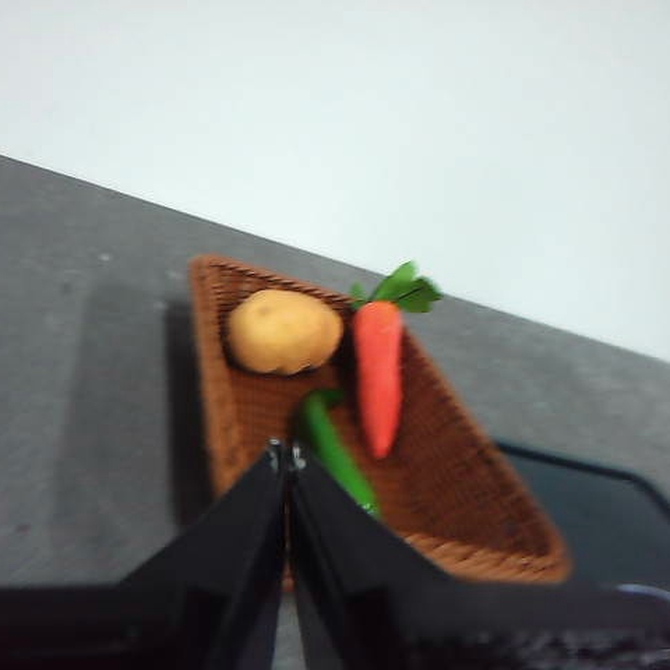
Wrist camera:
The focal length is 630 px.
**Question:** Hooking the wicker basket at [451, 496] and towing it leftward across the picture would take it which way, toward the centre or away from the centre?
**Answer:** toward the centre

**Question:** Pushing it away from the image centre, which direction does the wicker basket at [451, 496] go: right or left?
**Answer:** right

**Question:** Counting the potato and the carrot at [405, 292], how many lie further left in the image than the carrot: one or none?
**Answer:** one

**Question:** Would packing the carrot away shrink the tally of items left of the gripper in the camera's view?
**Answer:** no

